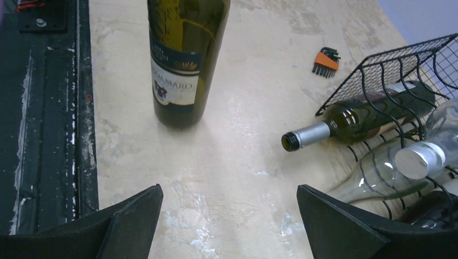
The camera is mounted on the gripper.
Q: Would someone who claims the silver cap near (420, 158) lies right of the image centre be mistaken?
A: no
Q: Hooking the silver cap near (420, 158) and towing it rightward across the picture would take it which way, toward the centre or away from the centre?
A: away from the centre
